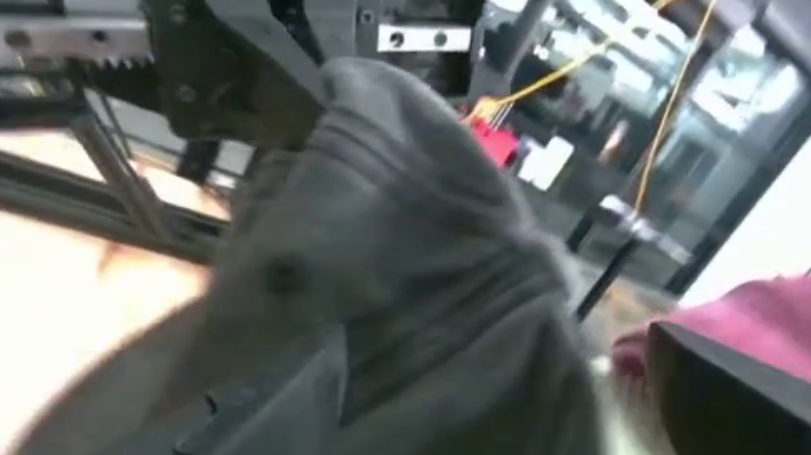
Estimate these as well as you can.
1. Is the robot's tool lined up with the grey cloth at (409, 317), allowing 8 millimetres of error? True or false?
false
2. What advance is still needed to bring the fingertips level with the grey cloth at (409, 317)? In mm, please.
approximately 13 millimetres
